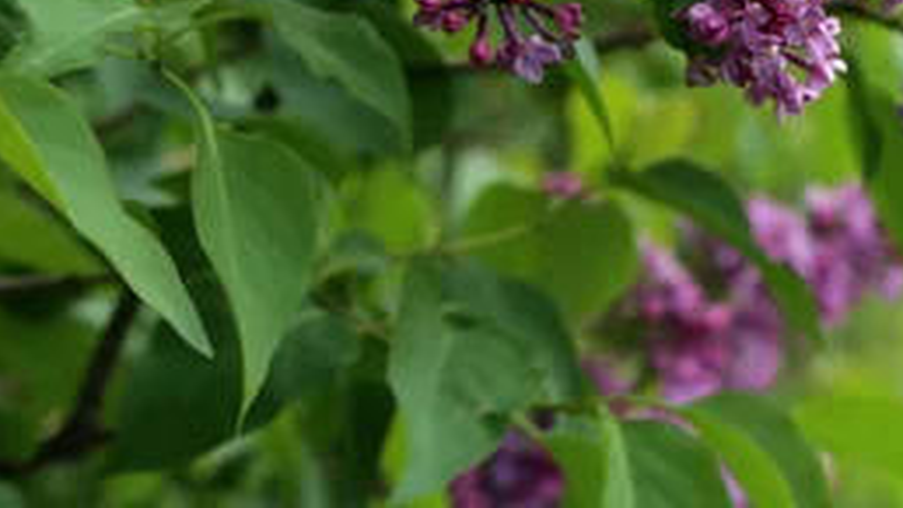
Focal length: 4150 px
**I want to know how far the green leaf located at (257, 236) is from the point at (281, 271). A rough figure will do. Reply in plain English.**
Just about 1 centimeter.

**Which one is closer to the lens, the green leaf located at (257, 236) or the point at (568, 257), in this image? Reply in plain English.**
The green leaf located at (257, 236).

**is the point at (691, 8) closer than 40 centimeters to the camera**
No.

